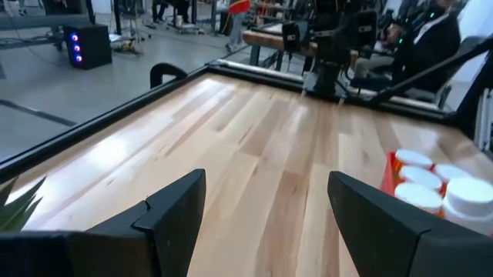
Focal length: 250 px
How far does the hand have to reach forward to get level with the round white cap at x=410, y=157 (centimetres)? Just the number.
22.1

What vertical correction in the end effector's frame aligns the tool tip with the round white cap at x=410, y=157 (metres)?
down: 0.085

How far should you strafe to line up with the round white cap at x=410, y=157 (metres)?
right: 0.216

